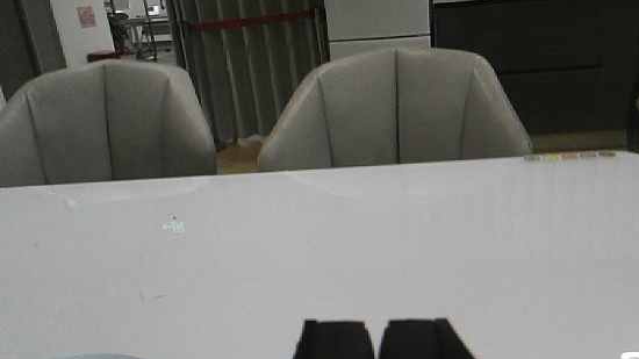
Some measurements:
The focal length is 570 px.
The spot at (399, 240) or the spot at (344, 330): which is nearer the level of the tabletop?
Of the spot at (399, 240) and the spot at (344, 330), the spot at (399, 240) is lower.
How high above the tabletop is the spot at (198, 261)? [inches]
The spot at (198, 261) is 0.0 inches above the tabletop.
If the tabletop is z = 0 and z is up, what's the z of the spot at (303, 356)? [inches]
The spot at (303, 356) is 8.4 inches above the tabletop.
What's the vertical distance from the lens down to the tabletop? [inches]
The camera is 10.8 inches above the tabletop.
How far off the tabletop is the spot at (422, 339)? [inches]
The spot at (422, 339) is 8.3 inches above the tabletop.
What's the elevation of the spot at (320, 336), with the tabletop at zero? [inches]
Relative to the tabletop, the height of the spot at (320, 336) is 8.4 inches.
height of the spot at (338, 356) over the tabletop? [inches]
The spot at (338, 356) is 8.4 inches above the tabletop.
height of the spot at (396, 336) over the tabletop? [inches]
Relative to the tabletop, the height of the spot at (396, 336) is 8.4 inches.
